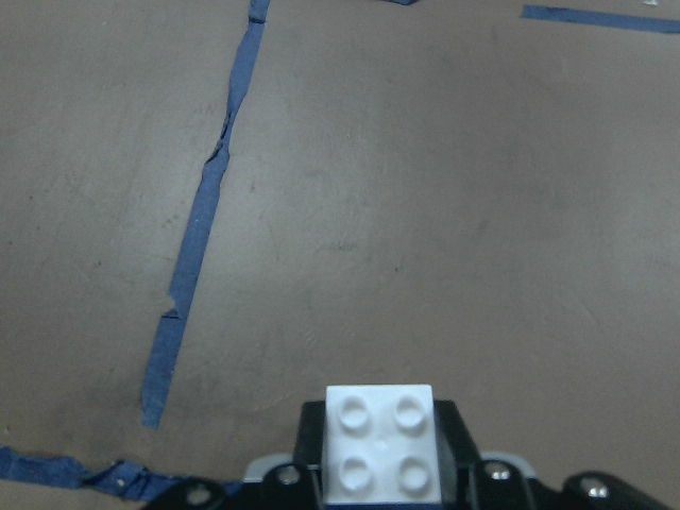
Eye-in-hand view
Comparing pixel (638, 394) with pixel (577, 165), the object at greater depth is pixel (577, 165).
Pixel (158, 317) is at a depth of 186 millimeters.
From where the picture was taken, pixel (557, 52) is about 245 millimeters away.
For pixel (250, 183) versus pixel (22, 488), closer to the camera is pixel (22, 488).
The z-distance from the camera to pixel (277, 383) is 177 millimeters.
